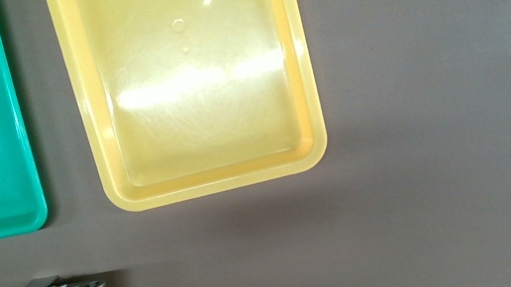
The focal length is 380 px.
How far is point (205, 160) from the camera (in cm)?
46.7
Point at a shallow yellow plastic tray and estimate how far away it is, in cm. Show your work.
Pixel: (176, 18)
Opposite edges: (69, 72), (300, 20)
Span in pixels = √((300 − 69)² + (72 − 20)²) = 237 px
Actual span ≈ 26.3 cm
Distance from the camera = focal length × actual span / span in pixels = 380 × 26.3 / 237 = 42.2 cm
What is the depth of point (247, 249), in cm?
48.3
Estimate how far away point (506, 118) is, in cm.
44.9
